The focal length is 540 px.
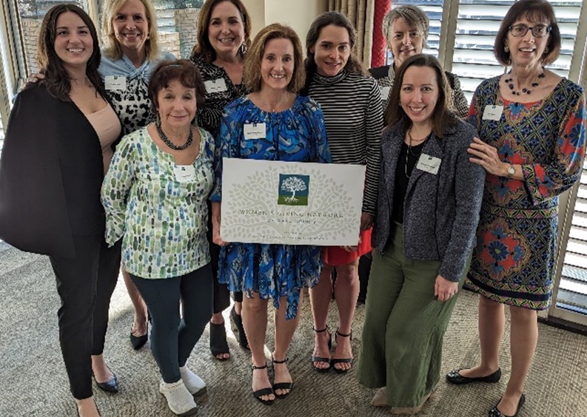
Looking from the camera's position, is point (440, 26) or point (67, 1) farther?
point (67, 1)

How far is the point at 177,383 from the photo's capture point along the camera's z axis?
237cm

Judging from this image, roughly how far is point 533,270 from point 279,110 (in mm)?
1189

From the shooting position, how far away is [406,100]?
199 cm

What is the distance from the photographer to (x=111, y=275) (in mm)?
2307

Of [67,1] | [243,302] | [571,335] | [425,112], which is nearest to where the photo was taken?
[425,112]

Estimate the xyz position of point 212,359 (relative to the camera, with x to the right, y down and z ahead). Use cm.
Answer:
(-41, 78, 277)

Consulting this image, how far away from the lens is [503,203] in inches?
83.1

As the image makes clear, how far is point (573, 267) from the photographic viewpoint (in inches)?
117

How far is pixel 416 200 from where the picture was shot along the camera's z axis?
2.00 m

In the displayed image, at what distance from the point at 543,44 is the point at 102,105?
1685mm

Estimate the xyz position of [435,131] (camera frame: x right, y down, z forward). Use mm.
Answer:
(523, -282, 1975)

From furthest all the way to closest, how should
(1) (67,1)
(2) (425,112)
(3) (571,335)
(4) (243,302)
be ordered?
(1) (67,1), (3) (571,335), (4) (243,302), (2) (425,112)

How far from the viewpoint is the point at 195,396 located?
2.49 m

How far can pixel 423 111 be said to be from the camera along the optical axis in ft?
6.45

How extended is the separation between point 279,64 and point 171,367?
4.44 ft

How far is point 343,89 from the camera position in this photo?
90.1 inches

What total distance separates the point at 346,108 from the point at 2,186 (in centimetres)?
136

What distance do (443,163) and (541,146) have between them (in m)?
0.41

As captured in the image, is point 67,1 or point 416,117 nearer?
point 416,117

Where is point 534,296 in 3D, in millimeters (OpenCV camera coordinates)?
(959, 350, 2144)

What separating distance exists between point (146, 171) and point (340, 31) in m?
0.99

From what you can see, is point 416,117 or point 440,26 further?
point 440,26
